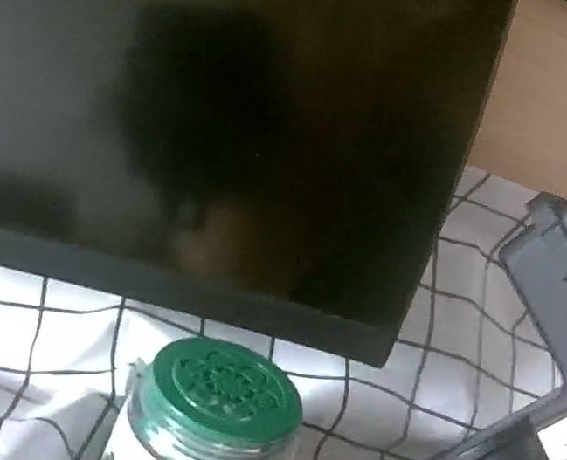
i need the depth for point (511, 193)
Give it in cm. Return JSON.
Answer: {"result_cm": 37.3}
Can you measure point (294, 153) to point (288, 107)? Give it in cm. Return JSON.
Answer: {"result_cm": 1.8}
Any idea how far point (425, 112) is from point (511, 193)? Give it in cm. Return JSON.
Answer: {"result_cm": 14.3}
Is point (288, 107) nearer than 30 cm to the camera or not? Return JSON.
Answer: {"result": true}
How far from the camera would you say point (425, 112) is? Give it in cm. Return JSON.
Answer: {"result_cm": 25.6}
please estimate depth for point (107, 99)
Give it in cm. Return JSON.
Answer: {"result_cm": 23.9}
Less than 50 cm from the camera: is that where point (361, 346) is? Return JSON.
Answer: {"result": true}
